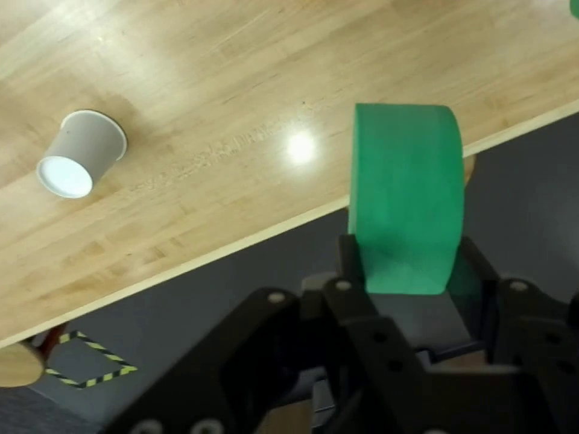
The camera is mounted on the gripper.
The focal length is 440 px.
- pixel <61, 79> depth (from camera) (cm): 56.2
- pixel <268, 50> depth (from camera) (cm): 52.4
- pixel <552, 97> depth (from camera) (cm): 54.0
